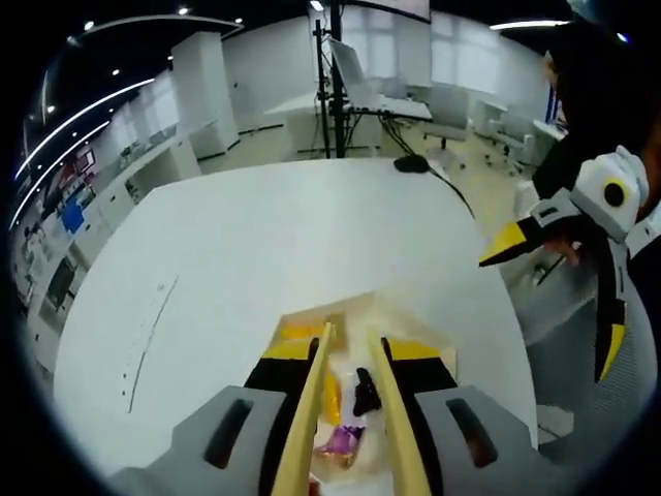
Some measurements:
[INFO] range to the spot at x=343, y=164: 58.6 centimeters
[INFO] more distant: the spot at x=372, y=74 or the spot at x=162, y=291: the spot at x=372, y=74
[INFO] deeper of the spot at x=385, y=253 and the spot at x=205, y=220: the spot at x=205, y=220
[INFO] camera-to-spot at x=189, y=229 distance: 42.9 centimeters
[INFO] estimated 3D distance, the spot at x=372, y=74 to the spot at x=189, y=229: 431.4 centimeters
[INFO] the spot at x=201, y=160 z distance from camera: 328.1 centimeters
